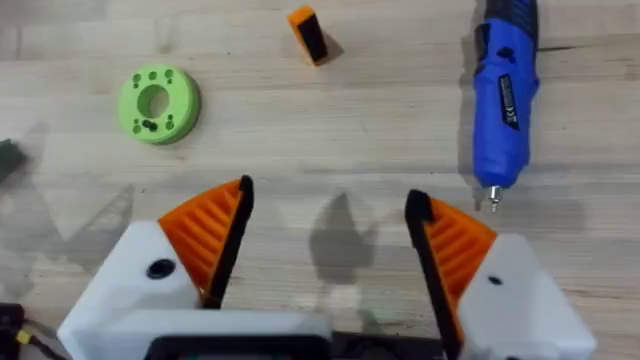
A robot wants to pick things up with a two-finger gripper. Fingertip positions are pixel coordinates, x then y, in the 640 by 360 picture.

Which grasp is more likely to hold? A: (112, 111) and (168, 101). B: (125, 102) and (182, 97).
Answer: A

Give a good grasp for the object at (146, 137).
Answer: [[139, 149], [160, 108]]

